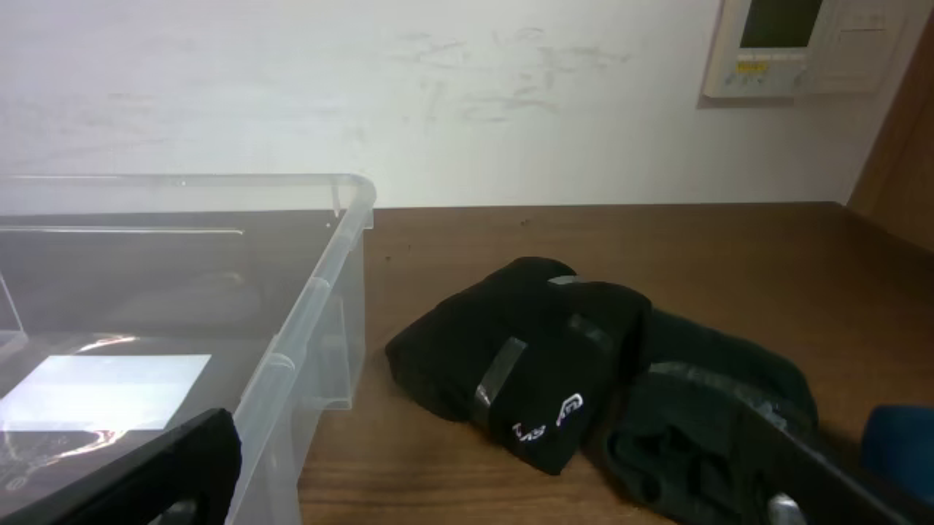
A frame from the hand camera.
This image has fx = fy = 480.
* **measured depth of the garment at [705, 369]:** 30.7 centimeters
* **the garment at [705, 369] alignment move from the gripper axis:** right 15.7 centimeters, down 12.1 centimeters
